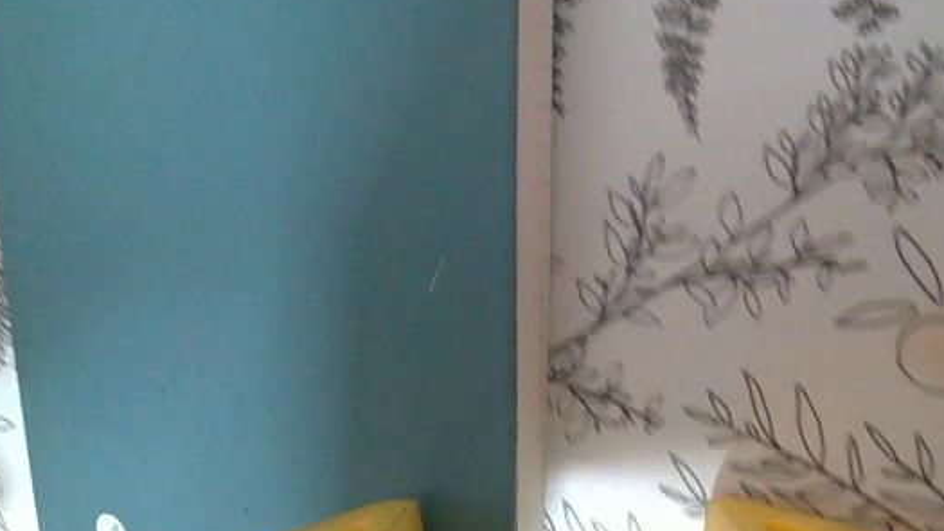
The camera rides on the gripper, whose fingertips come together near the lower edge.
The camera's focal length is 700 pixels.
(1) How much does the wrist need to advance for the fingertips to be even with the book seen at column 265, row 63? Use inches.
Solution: ~0.9 inches
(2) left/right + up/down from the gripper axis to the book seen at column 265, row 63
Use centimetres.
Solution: 3.9 centimetres to the left, 5.7 centimetres up
